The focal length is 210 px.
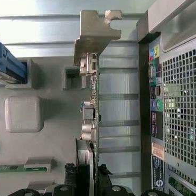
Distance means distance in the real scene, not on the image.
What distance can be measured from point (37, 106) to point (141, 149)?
19.6cm

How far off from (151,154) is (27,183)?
0.184 m

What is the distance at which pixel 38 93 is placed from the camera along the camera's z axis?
0.295m

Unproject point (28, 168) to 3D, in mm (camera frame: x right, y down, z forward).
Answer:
(-96, 97, 273)

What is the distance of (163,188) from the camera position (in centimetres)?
30.5

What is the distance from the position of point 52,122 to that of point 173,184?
186mm

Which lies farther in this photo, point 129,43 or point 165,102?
point 129,43

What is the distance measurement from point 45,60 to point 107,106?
115 millimetres

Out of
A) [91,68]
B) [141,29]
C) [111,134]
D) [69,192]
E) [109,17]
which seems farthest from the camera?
[111,134]

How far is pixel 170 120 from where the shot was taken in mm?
252

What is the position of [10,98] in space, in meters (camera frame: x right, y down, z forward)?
(-0.068, 0.000, 0.157)

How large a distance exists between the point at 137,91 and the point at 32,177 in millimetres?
199

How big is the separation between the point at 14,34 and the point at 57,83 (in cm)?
9.8

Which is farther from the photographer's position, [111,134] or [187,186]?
[111,134]

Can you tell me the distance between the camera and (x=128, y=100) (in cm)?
32.0

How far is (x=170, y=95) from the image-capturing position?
249 mm

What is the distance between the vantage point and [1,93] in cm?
28.5

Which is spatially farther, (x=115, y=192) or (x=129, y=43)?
(x=129, y=43)

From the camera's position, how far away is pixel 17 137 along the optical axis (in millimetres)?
289

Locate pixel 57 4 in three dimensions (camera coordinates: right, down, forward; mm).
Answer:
(-60, -137, 309)

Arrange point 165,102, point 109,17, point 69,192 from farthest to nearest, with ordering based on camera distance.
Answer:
point 165,102 > point 109,17 > point 69,192

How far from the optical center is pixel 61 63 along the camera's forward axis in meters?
0.303

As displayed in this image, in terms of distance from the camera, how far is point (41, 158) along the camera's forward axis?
0.963ft
